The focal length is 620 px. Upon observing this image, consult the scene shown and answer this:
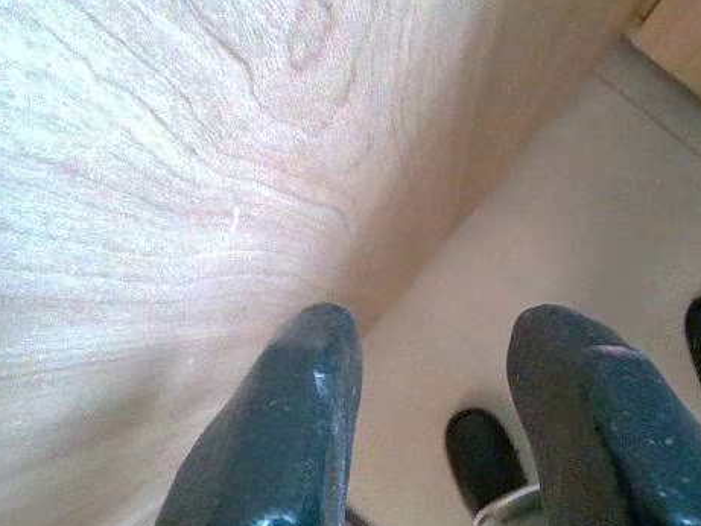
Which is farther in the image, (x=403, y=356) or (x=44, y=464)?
(x=403, y=356)

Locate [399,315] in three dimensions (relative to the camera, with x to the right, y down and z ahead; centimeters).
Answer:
(5.0, 5.4, 63.8)

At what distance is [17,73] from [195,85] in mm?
34

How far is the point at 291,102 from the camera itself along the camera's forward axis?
14.8 centimetres

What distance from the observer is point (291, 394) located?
0.07 metres

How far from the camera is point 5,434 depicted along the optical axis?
5.68 inches

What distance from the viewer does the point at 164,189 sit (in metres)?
0.13

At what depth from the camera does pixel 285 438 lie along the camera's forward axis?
0.204ft

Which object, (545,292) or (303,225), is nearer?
(303,225)

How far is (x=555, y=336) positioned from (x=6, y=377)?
115 millimetres

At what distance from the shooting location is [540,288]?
62.4 cm

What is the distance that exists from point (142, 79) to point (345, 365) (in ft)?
0.20

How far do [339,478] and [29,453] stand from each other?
0.406ft

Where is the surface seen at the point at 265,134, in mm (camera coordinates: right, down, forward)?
(-20, -30, 148)

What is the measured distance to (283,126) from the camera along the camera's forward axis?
0.15 m

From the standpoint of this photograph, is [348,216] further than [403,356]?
No

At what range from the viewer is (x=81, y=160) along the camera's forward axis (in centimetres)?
10.9
